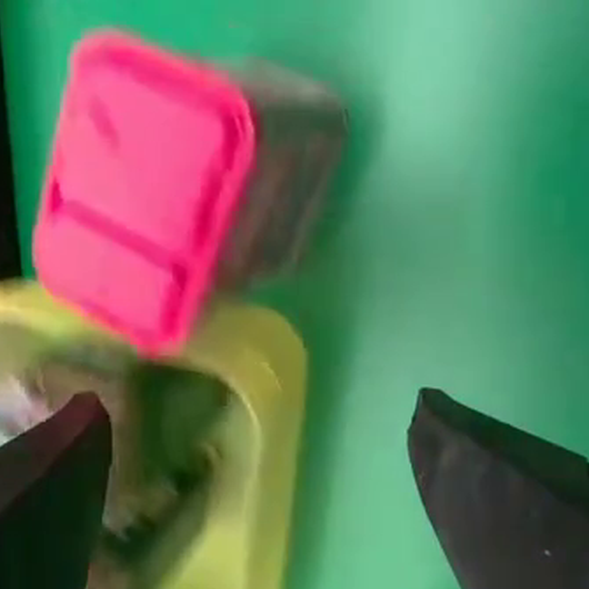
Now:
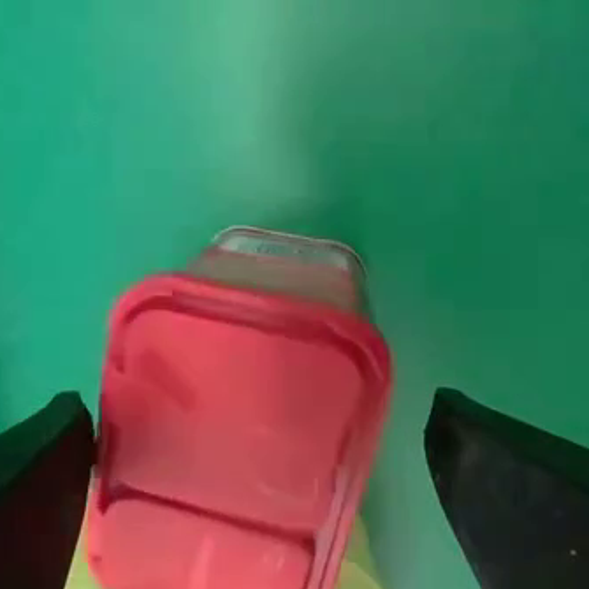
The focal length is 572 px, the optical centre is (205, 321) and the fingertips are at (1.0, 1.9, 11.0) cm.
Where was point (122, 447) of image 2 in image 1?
[67, 169]
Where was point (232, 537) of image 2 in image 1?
[128, 253]
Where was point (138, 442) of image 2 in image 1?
[77, 168]
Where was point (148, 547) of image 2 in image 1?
[75, 253]
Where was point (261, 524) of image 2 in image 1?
[149, 248]
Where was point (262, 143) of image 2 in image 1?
out of view
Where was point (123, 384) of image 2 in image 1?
[75, 121]
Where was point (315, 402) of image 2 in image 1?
[195, 154]
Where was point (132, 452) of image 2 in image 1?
[73, 175]
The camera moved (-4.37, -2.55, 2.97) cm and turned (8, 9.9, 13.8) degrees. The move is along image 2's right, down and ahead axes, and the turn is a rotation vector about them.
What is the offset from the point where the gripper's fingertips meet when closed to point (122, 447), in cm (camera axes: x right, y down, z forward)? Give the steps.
Match in image 1: (67, 169)
Lens distortion: small
Without the rotation = (67, 169) rotated by (-8, -9.9, -13.8) degrees = (-63, 295)
Parallax in x = -63 - 122 = -185 px
Pixels from centre = -63 - 205 = -268 px
Depth = (focal length * move right - pixels from centre * move ahead) / parallax = (572 * (-4.37) - (-268) * 2.97) / (-185) = (-2499.64 - (-795.96)) / (-185) = -1703.68 / (-185) = 9.2 cm
Right of the camera = (x - centre x) * depth / focal length = (122 - 205) * 9.2 / 572 = -1.3 cm
Down from the camera = (y - centre y) * depth / focal length = (447 - 321) * 9.2 / 572 = 2.0 cm
From the fingertips = (right, down, depth) - fingertips = (-1.3, 2.0, 9.2) - (1.0, 1.9, 11.0) = (-2.3, 0.1, -1.8) cm
Between the fingers? maybe
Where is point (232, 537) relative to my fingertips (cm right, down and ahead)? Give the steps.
Match in image 1: (128, 253)
Lens distortion: small
Without the rotation = (128, 253) rotated by (-8, -9.9, -13.8) degrees = (20, 365)
Parallax in x = 20 - 232 = -212 px
Pixels from centre = 20 - 205 = -185 px
Depth = (focal length * move right - pixels from centre * move ahead) / parallax = (572 * (-4.37) - (-185) * 2.97) / (-212) = (-2499.64 - (-549.45)) / (-212) = -1950.19 / (-212) = 9.2 cm
Right of the camera = (x - centre x) * depth / focal length = (232 - 205) * 9.2 / 572 = 0.4 cm
Down from the camera = (y - centre y) * depth / focal length = (537 - 321) * 9.2 / 572 = 3.5 cm
From the fingertips = (right, down, depth) - fingertips = (0.4, 3.5, 9.2) - (1.0, 1.9, 11.0) = (-0.6, 1.6, -1.8) cm
Between the fingers? yes
